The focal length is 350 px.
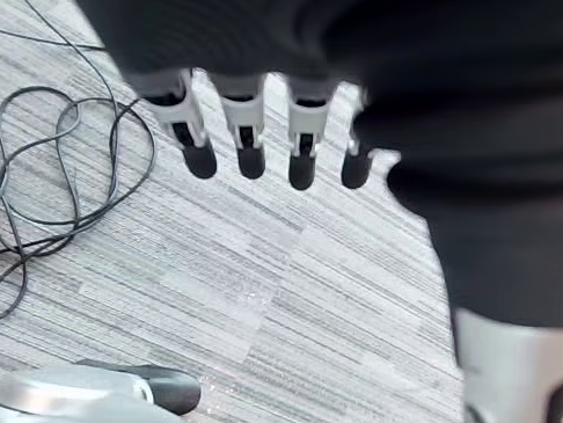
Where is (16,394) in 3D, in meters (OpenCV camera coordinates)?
(-0.175, 0.122, 0.230)

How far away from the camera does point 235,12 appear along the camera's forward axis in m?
0.066

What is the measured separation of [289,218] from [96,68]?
0.444 meters

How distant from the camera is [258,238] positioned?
688 mm

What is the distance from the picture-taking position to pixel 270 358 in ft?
2.107

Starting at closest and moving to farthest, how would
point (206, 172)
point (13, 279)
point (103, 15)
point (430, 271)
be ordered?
1. point (103, 15)
2. point (206, 172)
3. point (13, 279)
4. point (430, 271)

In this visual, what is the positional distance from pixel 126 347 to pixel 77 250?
0.182m

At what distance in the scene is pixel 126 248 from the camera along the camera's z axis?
2.042ft

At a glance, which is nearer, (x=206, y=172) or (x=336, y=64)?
(x=336, y=64)

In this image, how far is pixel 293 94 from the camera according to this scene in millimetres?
151

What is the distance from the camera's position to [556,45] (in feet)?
0.143

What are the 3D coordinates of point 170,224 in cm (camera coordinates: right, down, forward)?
(-20.1, 2.5, 65.1)

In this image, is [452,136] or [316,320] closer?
[452,136]

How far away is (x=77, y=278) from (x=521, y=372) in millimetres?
661

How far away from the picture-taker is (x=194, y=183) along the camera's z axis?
67.9 centimetres

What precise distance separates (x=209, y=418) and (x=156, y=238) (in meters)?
0.332

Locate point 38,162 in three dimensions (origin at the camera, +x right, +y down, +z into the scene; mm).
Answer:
(-406, -79, 621)

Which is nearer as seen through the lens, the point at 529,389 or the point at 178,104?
the point at 529,389

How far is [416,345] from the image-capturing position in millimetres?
729

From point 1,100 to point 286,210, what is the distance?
51.9 centimetres

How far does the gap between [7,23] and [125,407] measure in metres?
0.745

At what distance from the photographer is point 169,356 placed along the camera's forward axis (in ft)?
1.961

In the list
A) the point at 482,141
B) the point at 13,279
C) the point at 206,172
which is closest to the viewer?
the point at 482,141
